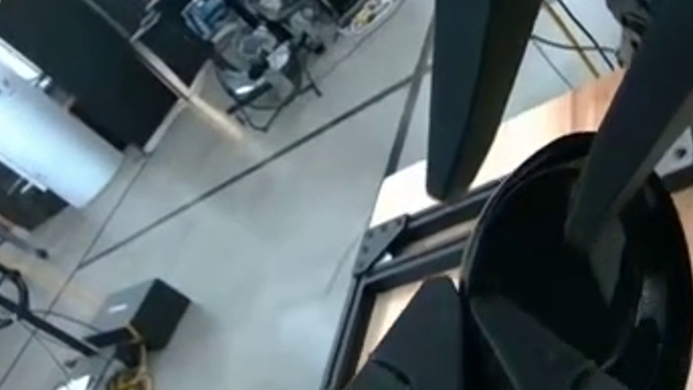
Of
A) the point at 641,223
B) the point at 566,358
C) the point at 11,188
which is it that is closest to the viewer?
the point at 566,358

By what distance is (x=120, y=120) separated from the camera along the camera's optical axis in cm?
534.4

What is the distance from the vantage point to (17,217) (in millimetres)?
5318

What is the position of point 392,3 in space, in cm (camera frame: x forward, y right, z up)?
(435.8, 32.0, 128.1)

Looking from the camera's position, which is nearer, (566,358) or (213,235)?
(566,358)

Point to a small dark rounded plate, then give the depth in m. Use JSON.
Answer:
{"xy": [617, 281], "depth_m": 0.124}

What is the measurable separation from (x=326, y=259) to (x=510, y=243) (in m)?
2.649

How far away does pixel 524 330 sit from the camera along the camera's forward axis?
0.084m

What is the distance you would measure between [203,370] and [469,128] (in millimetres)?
2962

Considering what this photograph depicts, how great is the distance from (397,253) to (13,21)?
16.771ft

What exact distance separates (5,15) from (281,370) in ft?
12.620

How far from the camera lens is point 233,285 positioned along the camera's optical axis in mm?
3235

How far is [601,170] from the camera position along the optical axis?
9.9 centimetres

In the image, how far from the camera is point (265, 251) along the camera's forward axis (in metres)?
3.234

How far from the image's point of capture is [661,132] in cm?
9.5

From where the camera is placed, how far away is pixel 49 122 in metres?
5.182

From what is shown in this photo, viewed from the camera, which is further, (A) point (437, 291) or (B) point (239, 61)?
(B) point (239, 61)

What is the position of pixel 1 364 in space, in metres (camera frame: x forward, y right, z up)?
(4.334, -2.168, -1.074)
